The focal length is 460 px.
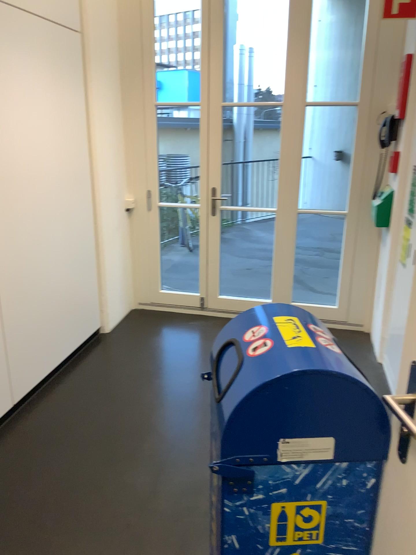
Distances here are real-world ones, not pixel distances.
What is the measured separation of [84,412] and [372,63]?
2.95 metres

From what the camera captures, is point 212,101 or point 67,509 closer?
point 67,509

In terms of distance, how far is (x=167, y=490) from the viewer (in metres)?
2.06

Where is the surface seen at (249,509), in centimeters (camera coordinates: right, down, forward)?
(10, 55, 106)

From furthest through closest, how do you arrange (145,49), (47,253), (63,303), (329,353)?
(145,49)
(63,303)
(47,253)
(329,353)

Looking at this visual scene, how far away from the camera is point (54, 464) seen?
221 cm

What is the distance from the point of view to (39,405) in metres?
2.66

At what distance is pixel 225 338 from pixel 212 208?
103 inches

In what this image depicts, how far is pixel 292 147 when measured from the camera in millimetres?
3398

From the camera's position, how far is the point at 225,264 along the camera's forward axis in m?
4.60

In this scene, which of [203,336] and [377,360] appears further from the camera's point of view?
[203,336]

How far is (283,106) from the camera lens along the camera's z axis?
340 cm

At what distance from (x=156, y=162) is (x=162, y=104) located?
0.47 m

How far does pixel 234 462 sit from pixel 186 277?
10.7 ft

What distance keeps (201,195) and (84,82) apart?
3.91ft

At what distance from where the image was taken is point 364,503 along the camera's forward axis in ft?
3.49

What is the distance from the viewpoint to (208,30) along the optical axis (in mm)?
3369

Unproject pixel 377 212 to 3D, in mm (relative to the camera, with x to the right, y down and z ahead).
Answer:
(1238, -429, 3352)

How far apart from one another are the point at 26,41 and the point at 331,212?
2343mm

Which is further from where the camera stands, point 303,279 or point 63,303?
point 303,279

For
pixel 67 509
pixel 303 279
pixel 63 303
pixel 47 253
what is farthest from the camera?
pixel 303 279

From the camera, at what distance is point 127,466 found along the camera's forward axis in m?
2.20

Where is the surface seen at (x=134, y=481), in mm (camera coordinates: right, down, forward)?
(-333, 960, 2105)
